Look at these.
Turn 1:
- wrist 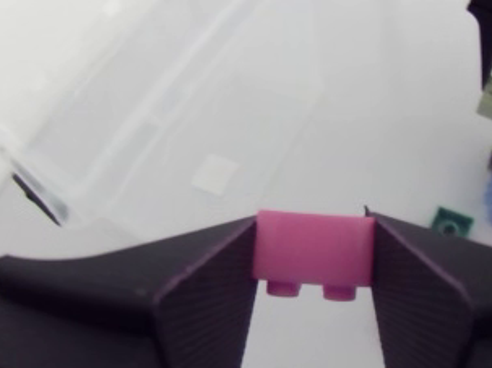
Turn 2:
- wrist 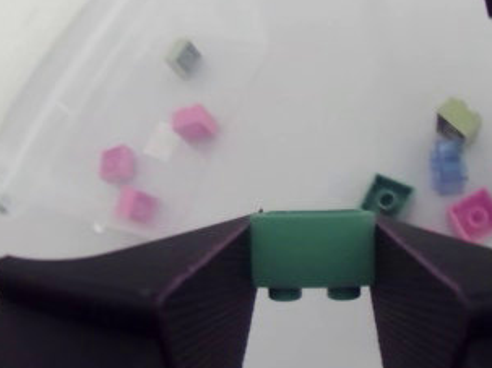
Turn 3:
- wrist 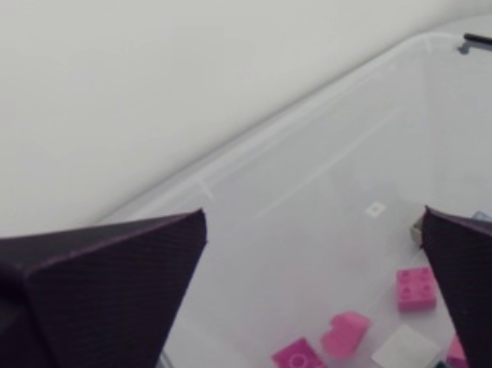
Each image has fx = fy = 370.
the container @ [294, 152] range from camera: 22 cm
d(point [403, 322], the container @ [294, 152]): 17 cm
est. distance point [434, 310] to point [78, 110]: 46 cm
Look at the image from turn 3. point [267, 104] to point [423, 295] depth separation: 32 cm
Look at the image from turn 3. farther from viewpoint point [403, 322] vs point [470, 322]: point [403, 322]
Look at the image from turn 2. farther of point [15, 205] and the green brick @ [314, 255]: point [15, 205]
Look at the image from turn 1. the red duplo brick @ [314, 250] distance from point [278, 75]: 36 cm
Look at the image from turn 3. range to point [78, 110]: 45 cm
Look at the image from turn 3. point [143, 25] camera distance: 44 cm
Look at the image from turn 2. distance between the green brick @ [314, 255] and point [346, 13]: 33 cm
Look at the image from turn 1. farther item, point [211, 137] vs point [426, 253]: point [211, 137]
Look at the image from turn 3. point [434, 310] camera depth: 26 cm
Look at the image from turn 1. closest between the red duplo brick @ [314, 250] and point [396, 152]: the red duplo brick @ [314, 250]
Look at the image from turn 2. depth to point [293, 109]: 32 cm
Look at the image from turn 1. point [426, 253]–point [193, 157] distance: 36 cm
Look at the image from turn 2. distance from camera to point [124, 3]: 19 cm
